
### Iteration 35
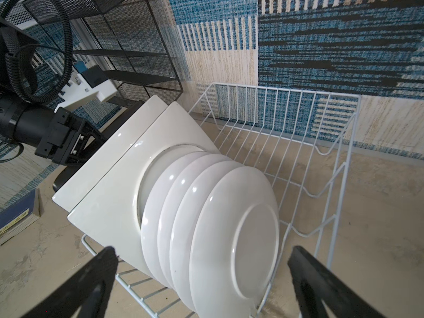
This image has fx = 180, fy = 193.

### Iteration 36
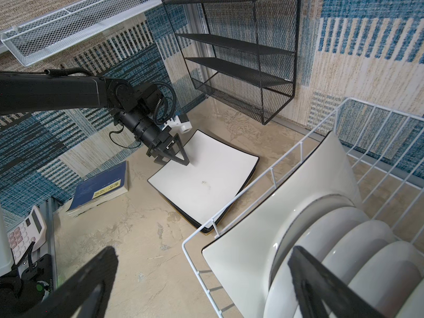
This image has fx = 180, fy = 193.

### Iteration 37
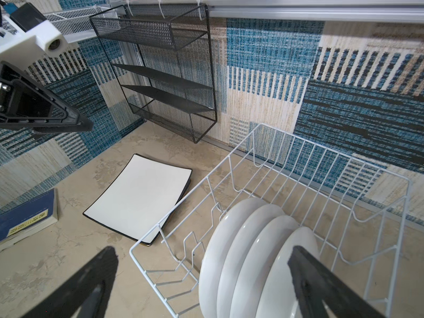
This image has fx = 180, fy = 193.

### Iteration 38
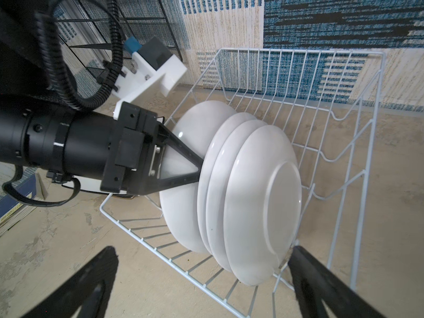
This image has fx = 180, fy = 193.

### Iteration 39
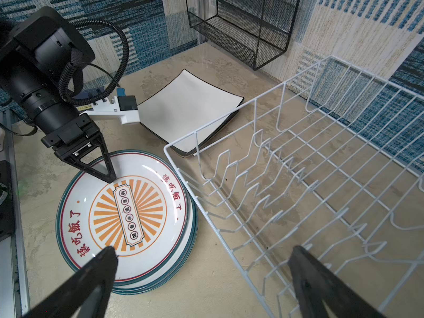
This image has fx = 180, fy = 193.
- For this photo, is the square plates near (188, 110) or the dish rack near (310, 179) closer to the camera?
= dish rack
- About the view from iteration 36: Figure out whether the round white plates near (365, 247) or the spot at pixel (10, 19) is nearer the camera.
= round white plates near (365, 247)
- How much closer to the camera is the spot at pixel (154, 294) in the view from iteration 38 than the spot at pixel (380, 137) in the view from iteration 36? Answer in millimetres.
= 110
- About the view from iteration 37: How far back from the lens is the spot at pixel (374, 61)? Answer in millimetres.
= 339
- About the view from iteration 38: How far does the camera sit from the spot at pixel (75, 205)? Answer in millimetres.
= 441
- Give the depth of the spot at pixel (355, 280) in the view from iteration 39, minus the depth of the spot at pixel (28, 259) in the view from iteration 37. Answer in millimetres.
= -120
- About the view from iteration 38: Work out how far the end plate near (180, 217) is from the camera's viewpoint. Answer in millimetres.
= 204
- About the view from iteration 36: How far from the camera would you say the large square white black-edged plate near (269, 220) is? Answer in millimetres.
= 188
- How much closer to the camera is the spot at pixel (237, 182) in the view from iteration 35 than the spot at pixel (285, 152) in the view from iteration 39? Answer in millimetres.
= 193
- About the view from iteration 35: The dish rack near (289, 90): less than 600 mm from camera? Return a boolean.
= true
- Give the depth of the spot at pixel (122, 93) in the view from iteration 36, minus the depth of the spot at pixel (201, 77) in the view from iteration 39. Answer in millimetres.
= -217
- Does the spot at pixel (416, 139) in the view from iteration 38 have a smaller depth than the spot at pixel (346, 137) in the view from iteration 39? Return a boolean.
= true
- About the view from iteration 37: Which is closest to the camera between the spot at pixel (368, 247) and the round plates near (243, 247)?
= round plates near (243, 247)
